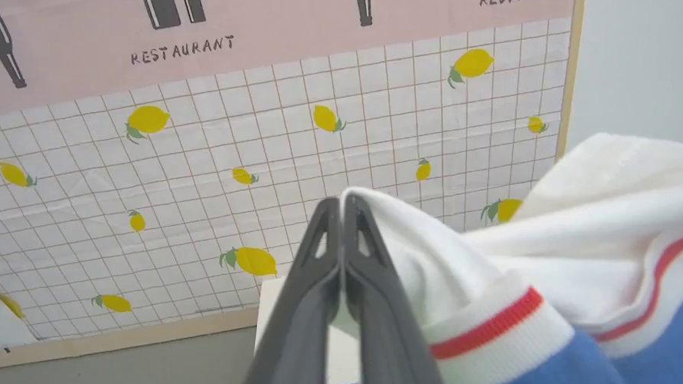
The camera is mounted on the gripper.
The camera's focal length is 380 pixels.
[request] Which of the point at 414,3 and the point at 222,307 is at the greater distance from the camera?
[reply] the point at 222,307
[request] Depth of the point at 78,180 from the viewer?
[reply] 690 millimetres
[request] nearer the camera? the point at 674,3 or the point at 74,355
[reply] the point at 674,3
[request] Would you say the point at 431,67 sits under 900 millimetres away from the camera? Reply YES or NO.
[reply] YES
